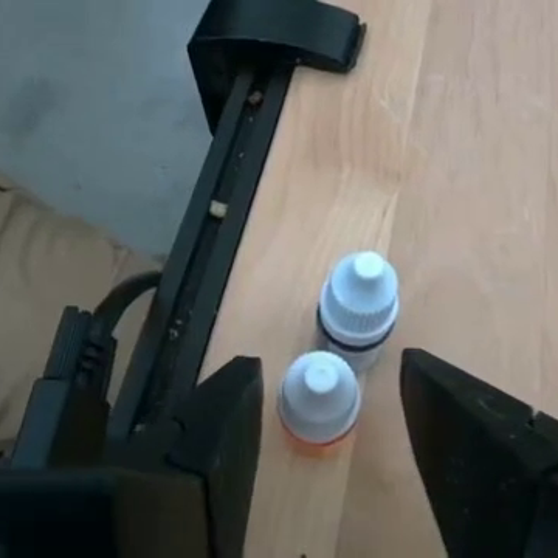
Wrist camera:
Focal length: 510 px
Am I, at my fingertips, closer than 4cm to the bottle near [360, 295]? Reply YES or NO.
YES.
